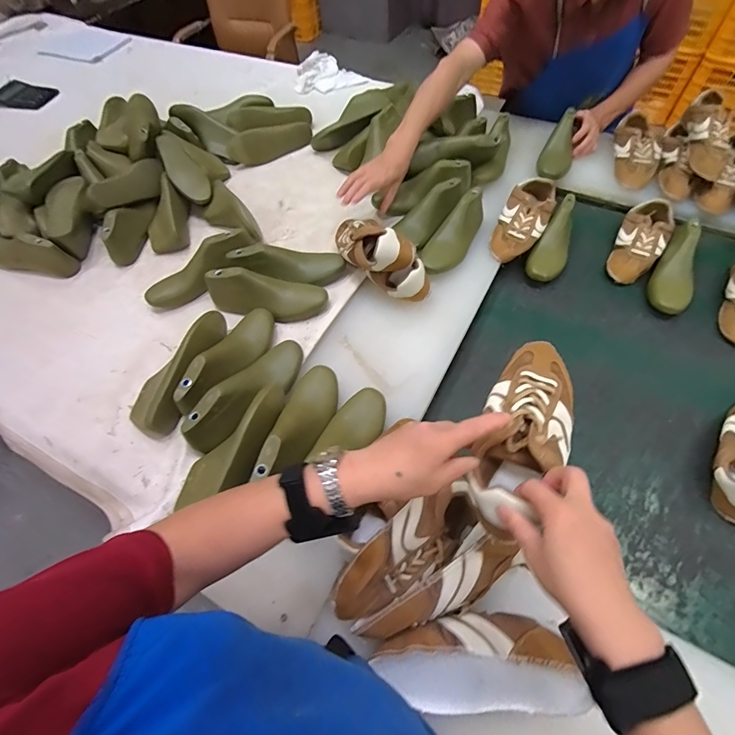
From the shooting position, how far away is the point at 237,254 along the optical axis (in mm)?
747

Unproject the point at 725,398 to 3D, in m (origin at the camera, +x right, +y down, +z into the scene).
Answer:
(0.616, 0.053, 0.673)

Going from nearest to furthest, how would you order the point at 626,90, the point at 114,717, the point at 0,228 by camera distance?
the point at 114,717, the point at 0,228, the point at 626,90

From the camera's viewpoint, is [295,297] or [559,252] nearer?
[295,297]

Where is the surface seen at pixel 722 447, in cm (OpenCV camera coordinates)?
(53.0, 12.0, 58.3)

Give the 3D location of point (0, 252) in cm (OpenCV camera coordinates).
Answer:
(-76.7, -24.0, 81.7)

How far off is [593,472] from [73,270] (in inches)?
42.12

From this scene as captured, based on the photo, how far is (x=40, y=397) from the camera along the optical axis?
0.71 meters

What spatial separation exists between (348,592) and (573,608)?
0.26m

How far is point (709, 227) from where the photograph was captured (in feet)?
2.89

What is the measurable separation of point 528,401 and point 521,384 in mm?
22

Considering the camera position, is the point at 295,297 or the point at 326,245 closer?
the point at 295,297

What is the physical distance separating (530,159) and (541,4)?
0.30 m

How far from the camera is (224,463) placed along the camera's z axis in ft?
1.79

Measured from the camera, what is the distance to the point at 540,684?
40.3 centimetres

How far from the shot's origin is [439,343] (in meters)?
0.70

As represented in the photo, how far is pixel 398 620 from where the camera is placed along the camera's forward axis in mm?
430

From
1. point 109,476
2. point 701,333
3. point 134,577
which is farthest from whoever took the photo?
point 701,333

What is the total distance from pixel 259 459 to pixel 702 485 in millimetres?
671

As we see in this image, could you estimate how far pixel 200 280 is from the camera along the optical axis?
0.77 meters

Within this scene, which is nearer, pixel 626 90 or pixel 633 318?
pixel 633 318

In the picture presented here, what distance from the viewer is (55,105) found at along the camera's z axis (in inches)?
46.77

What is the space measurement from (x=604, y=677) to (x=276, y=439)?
412mm
